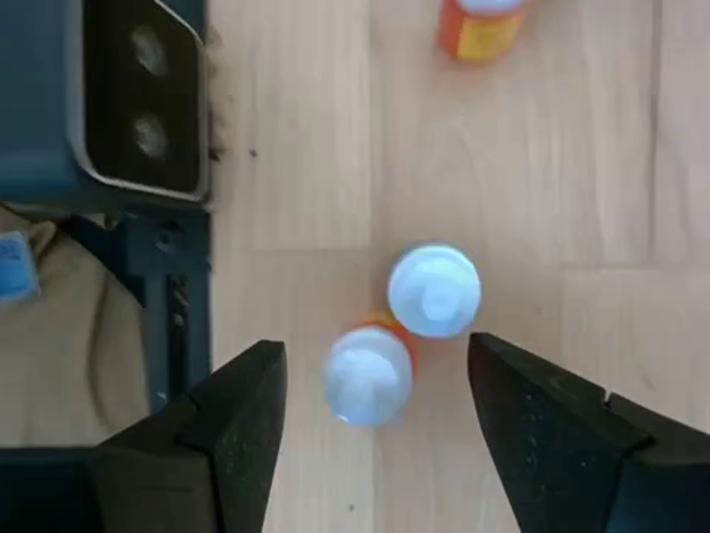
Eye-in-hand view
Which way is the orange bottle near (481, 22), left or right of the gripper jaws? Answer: Going by the photo, right.
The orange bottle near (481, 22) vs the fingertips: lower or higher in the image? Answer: The orange bottle near (481, 22) is higher in the image.
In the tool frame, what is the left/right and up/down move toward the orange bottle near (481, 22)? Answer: The gripper should go 2.0 cm right and 6.8 cm up.
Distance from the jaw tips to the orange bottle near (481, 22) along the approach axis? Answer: The orange bottle near (481, 22) is 1.4 cm ahead.
